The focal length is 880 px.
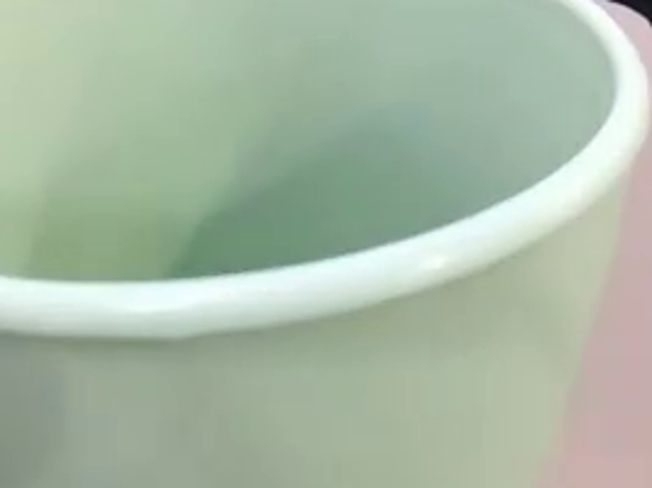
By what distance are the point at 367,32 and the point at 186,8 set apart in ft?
0.079

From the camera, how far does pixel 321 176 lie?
0.123 meters

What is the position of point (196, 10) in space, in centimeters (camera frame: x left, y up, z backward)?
(1.7, 3.1, -11.4)

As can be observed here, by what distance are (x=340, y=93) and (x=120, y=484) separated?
2.72 inches

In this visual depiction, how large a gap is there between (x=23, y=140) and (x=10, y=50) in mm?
12

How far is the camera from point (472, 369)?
63 mm

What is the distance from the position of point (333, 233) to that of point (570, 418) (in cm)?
18.6

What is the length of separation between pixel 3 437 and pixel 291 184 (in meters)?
0.070

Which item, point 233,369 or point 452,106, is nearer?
point 233,369

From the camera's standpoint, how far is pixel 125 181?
0.394 feet

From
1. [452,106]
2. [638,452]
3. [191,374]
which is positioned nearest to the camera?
[191,374]

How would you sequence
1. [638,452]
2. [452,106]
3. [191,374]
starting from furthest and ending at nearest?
1. [638,452]
2. [452,106]
3. [191,374]

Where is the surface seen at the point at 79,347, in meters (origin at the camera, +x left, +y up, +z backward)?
(0.015, -0.007, -0.054)

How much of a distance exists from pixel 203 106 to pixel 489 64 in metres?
0.040

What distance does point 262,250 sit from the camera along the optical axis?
130 millimetres

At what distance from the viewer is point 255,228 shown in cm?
12.8

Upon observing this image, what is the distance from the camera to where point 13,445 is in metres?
0.061

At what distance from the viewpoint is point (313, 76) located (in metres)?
0.117

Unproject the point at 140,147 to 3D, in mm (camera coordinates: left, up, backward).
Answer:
(25, 13, -119)

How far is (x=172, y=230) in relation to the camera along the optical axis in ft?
0.414

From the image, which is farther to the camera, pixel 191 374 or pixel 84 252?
pixel 84 252

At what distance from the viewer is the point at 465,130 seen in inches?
4.21
